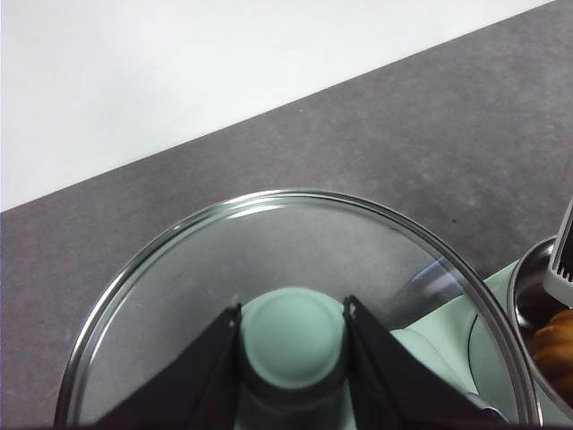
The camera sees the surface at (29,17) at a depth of 14.5 inches.
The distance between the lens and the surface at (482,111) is 23.4 inches.
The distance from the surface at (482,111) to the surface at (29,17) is 22.1 inches.
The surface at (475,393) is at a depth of 11.9 inches.
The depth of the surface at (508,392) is 5.3 inches.
